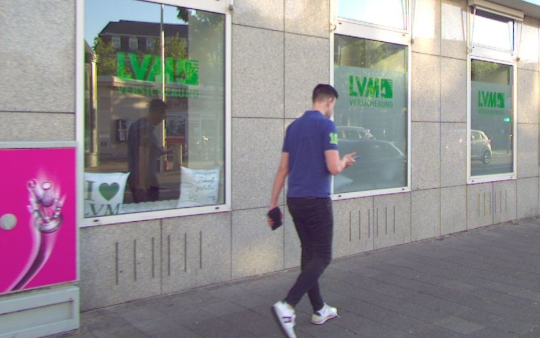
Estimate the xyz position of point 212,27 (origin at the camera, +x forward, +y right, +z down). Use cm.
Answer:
(570, -57, -136)

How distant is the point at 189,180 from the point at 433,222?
3.72m

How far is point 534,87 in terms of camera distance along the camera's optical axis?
30.4 ft

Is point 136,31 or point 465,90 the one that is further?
point 136,31

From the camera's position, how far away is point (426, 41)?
24.2ft

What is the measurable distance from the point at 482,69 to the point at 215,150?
18.9ft

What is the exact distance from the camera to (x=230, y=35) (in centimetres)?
548

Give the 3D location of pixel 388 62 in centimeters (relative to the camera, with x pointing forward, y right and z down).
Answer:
(752, 158, -136)

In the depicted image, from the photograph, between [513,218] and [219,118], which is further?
[513,218]

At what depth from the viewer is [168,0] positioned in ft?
16.5

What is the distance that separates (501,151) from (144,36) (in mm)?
7008

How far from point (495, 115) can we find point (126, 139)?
8.67m

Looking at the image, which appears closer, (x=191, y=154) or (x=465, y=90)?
(x=191, y=154)

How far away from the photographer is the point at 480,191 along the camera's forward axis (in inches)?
328

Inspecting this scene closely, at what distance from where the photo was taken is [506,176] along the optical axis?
8.80 meters

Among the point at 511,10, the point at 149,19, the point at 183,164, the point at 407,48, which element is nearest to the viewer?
the point at 183,164

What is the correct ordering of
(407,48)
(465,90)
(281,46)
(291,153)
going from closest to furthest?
1. (291,153)
2. (281,46)
3. (407,48)
4. (465,90)

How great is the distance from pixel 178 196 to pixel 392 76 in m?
3.15

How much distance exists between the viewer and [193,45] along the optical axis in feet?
19.7

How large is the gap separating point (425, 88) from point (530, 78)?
9.59ft

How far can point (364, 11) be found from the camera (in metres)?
8.16

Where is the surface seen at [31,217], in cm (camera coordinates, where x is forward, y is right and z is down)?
(408, -162, 31)

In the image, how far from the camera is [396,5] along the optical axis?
24.2 feet
